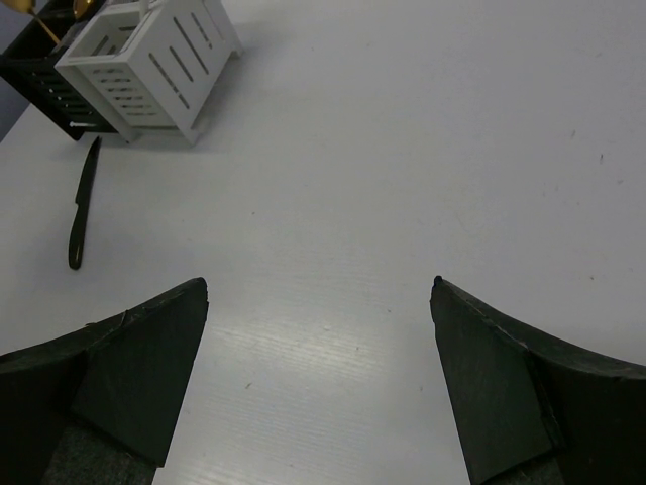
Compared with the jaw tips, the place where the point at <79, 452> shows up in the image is lower.
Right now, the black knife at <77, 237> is 44.5 cm from the gripper tips.
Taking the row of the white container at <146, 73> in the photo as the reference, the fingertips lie below it.
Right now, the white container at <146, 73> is 38.9 cm from the gripper tips.
